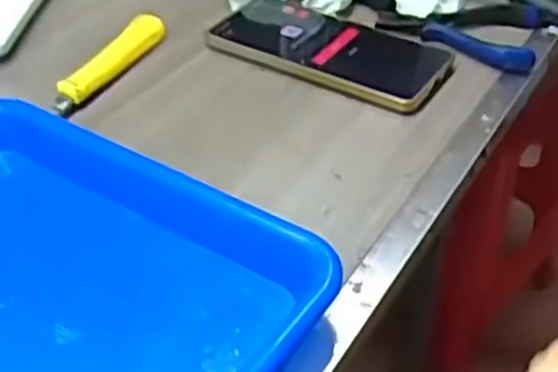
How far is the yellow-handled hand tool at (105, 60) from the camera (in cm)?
47.2
